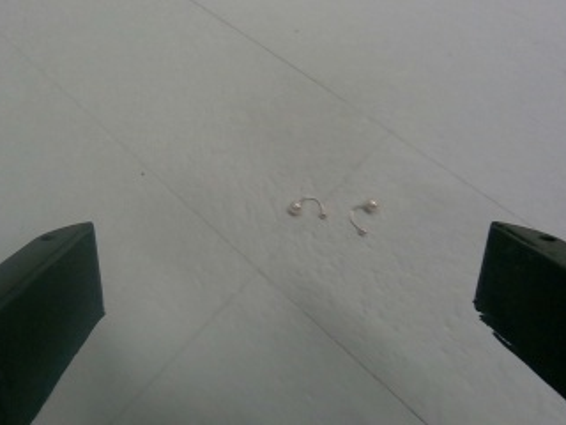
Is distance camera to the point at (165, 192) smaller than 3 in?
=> No
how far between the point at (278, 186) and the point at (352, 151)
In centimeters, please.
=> 4.0
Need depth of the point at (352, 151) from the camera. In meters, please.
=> 0.185
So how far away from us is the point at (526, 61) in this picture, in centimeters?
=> 20.8
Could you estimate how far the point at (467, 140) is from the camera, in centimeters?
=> 18.8
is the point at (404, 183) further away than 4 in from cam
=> Yes
